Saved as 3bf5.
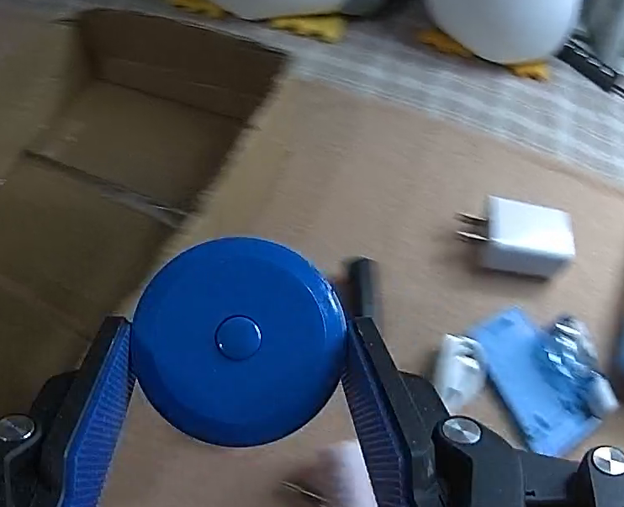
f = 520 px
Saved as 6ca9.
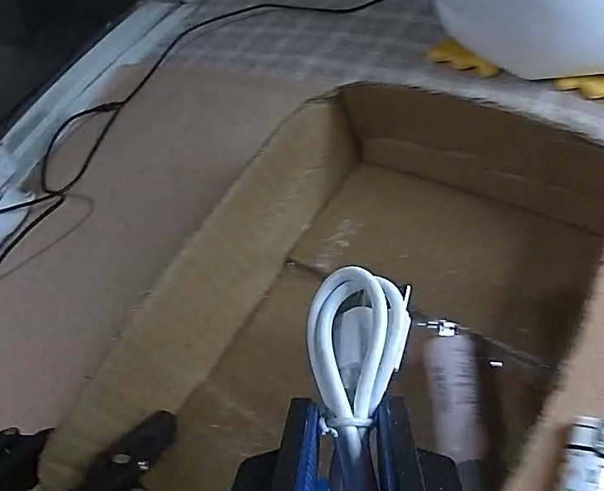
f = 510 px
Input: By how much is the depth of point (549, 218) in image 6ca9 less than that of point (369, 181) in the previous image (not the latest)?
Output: 5.8 cm
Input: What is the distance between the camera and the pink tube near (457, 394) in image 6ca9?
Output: 19.4 cm
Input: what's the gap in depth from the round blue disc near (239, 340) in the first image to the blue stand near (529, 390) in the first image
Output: 12.2 cm
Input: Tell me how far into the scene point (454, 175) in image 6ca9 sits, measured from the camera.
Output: 27.1 cm
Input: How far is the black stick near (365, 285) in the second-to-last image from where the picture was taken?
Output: 25.0 cm
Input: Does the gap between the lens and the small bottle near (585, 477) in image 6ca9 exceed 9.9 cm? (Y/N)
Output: Y
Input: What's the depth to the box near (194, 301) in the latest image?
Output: 24.7 cm
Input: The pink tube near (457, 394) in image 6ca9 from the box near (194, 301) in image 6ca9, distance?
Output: 13.1 cm
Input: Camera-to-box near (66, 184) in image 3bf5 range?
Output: 28.4 cm
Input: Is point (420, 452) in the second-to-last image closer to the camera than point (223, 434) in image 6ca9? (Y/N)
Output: Y
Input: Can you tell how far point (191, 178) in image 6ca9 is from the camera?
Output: 37.0 cm
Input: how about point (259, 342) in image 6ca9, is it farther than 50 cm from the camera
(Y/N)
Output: N
